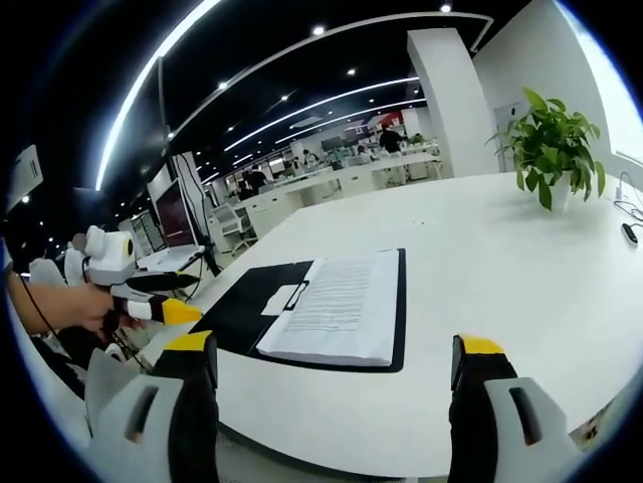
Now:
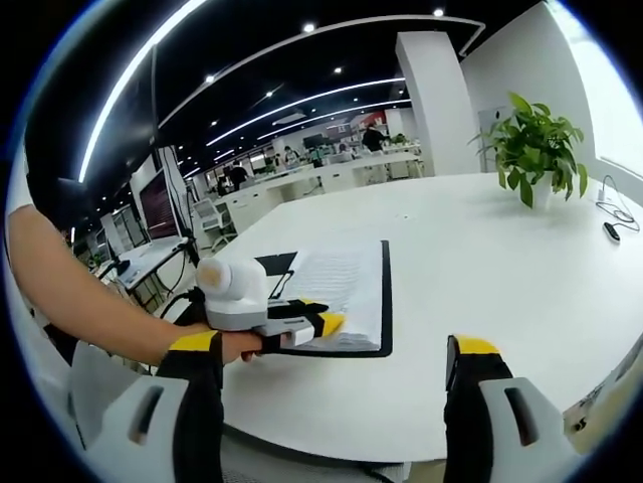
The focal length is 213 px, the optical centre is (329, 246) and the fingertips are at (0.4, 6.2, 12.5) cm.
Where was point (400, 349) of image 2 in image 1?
[411, 364]
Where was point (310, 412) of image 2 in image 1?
[317, 423]
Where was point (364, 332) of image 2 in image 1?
[375, 346]
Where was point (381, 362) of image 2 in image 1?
[391, 377]
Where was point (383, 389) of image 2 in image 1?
[390, 404]
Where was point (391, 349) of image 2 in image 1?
[402, 365]
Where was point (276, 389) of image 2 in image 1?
[285, 400]
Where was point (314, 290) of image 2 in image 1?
[328, 301]
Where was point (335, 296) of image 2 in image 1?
[346, 305]
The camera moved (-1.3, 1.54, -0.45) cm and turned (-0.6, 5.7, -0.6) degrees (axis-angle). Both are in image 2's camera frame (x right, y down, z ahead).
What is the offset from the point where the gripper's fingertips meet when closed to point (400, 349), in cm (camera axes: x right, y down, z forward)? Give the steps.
In image 1: (411, 364)
Lens distortion: too large to triangulate
Depth by eye ~ 23.7 cm
Right of the camera ~ 9.0 cm
Down from the camera ~ 13.2 cm
From the fingertips = (right, down, depth) - fingertips = (9.0, 13.2, 23.7) - (0.4, 6.2, 12.5) = (8.6, 7.0, 11.2) cm
Between the fingers? no
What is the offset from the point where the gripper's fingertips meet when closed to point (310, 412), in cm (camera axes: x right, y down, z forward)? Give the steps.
In image 1: (317, 423)
Lens distortion: large, but it has little effect on this depth
Without the rotation = (317, 423) rotated by (0.6, -5.7, 0.6) degrees = (294, 421)
Shift in x = 294 - 310 = -16 px
Pixels from centre = 294 - 329 = -35 px
Depth = (focal length * move right - pixels from centre * move ahead) / shift = (213 * (-1.3) - (-35) * (-0.45)) / (-16) = (-276.9 - 15.75) / (-16) = -292.65 / (-16) = 18.3 cm
Right of the camera ~ -2.1 cm
Down from the camera ~ 18.5 cm
From the fingertips = (right, down, depth) - fingertips = (-2.1, 18.5, 18.3) - (0.4, 6.2, 12.5) = (-2.5, 12.3, 5.8) cm
Between the fingers? no
